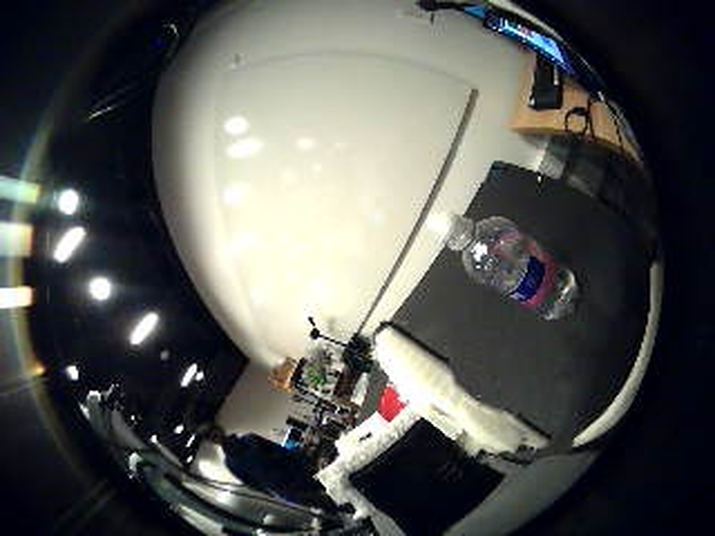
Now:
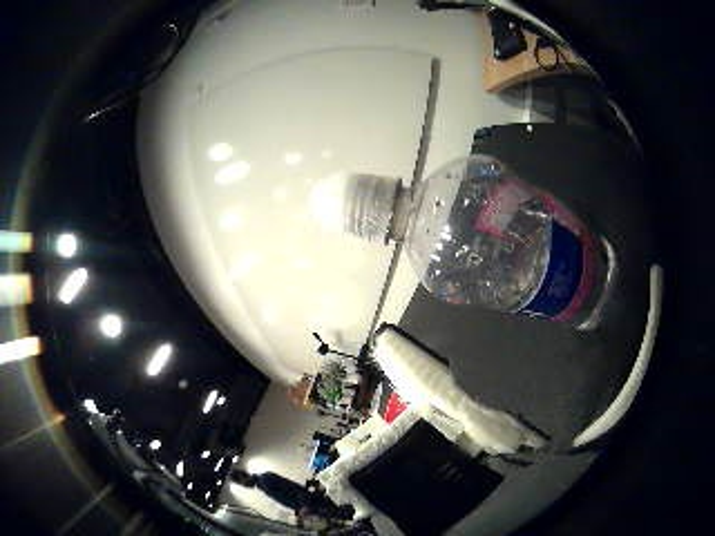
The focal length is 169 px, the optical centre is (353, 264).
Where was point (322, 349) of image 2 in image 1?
[313, 334]
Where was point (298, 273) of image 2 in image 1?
[304, 258]
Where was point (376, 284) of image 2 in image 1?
[376, 279]
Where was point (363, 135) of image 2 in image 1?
[395, 143]
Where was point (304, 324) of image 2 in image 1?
[303, 308]
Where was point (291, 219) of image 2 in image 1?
[309, 206]
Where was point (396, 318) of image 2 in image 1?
[391, 312]
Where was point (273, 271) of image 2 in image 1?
[279, 252]
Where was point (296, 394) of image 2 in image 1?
[276, 376]
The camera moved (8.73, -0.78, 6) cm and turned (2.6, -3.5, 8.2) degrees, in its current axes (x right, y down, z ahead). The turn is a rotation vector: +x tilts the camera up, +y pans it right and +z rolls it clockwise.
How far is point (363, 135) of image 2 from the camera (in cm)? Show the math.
Same point in image 1: (395, 143)
Lens distortion: too large to triangulate
Depth by eye ≈ 46.2 cm
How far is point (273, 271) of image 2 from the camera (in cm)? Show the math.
Same point in image 1: (279, 252)
Lens distortion: small
Corrected for the turn = (279, 252) rotated by (-2.6, 3.5, -8.2) degrees = (291, 270)
Parallax in x = 291 - 273 = 18 px
Pixels from centre = 291 - 353 = -62 px
Depth = (focal length * move right - pixels from centre * move ahead) / parallax = (169 * 8.73 - (-62) * 6) / 18 = (1475.37 - (-372)) / 18 = 1847.37 / 18 = 102.6 cm
